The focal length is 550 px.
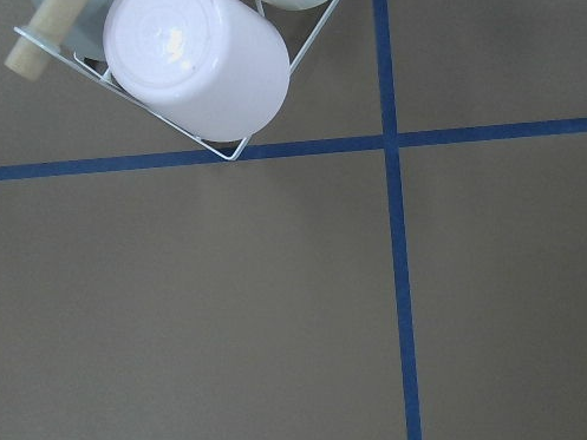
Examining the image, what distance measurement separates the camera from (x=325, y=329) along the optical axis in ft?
1.280

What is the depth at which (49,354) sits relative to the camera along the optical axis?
40.1 centimetres

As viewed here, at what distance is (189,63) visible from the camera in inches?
8.87

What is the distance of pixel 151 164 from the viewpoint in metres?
0.391

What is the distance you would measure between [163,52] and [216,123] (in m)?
0.049

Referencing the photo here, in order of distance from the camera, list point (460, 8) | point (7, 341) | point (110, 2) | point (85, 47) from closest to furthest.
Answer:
point (110, 2) < point (85, 47) < point (460, 8) < point (7, 341)

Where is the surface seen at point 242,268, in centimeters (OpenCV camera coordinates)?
(-3.6, 3.4, 39.1)

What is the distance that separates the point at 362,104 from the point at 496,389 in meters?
0.219

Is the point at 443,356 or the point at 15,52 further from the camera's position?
the point at 443,356

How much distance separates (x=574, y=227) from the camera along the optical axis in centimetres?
37.9

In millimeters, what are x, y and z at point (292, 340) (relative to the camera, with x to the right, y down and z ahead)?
(-1, 85, 392)

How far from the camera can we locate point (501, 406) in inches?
15.20

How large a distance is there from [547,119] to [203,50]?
0.855 feet

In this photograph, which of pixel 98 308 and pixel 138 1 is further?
pixel 98 308

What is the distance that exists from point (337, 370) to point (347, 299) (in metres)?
0.051

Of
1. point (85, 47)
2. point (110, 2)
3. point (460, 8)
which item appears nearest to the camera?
point (110, 2)

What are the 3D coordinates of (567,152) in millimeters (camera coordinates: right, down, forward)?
(188, -46, 377)

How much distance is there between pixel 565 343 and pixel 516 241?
0.078 metres

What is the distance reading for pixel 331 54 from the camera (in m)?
0.382

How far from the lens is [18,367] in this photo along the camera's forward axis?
40.2 cm

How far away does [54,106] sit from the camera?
0.393 meters

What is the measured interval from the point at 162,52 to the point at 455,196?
234 mm

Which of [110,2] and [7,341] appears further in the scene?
[7,341]
